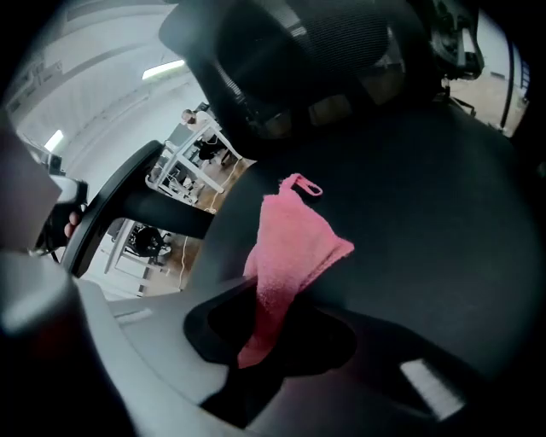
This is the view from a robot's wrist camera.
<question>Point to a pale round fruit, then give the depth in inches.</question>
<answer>not in this picture</answer>
<question>i need the depth for point (283, 318)
Measure in inches.</question>
<answer>3.3 inches</answer>
